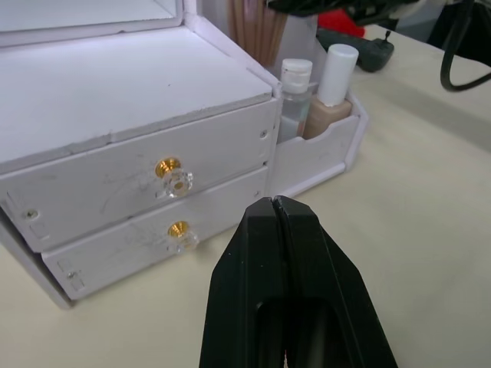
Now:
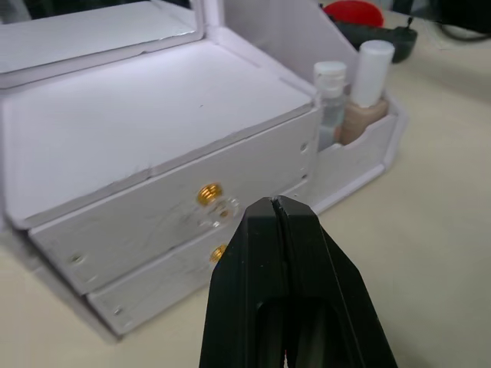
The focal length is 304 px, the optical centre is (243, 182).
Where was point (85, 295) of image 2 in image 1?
[39, 253]
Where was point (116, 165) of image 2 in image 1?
[77, 130]
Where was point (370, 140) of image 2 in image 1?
[332, 137]
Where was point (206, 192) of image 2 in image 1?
[165, 164]
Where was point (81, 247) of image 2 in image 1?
[37, 203]
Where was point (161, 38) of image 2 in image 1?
[139, 20]
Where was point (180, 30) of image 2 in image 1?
[160, 14]
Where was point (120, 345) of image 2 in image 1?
[73, 311]
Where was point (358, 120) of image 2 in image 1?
[322, 118]
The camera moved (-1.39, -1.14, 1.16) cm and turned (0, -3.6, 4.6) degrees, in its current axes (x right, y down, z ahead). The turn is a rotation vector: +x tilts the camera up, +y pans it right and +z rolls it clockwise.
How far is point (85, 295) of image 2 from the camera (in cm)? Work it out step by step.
Match in image 1: (39, 253)
Lens distortion: small
Corrected for the turn = (39, 253) rotated by (0, 3.6, -4.6) degrees = (72, 265)
Shift in y = 265 − 295 = -30 px
Pixels from centre = 265 − 182 = 83 px
Depth = (focal length × move down − pixels from centre × move ahead) / shift = (304 × (-1.14) − 83 × 1.16) / (-30) = (-346.56 − 96.28) / (-30) = -442.84 / (-30) = 14.8 cm
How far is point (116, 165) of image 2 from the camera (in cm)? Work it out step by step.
Match in image 1: (77, 130)
Lens distortion: small
Corrected for the turn = (77, 130) rotated by (0, 3.6, -4.6) degrees = (98, 144)
Shift in y = 144 − 165 = -21 px
Pixels from centre = 144 − 182 = -38 px
Depth = (focal length × move down − pixels from centre × move ahead) / shift = (304 × (-1.14) − (-38) × 1.16) / (-21) = (-346.56 − (-44.08)) / (-21) = -302.48 / (-21) = 14.4 cm
